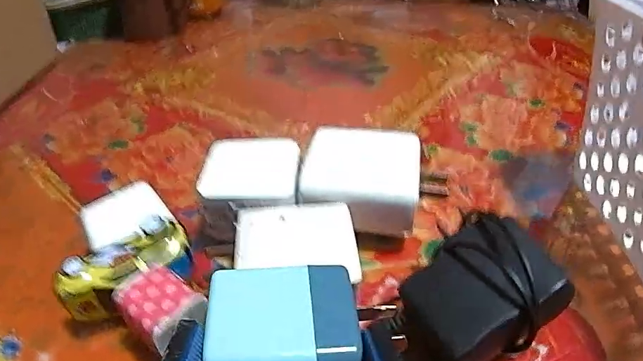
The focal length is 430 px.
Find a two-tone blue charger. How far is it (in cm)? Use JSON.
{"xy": [281, 334], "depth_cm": 11.7}
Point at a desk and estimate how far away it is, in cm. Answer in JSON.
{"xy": [434, 74], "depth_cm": 35.4}
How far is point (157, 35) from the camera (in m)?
0.490
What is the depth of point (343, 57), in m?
0.393
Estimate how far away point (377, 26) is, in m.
0.459
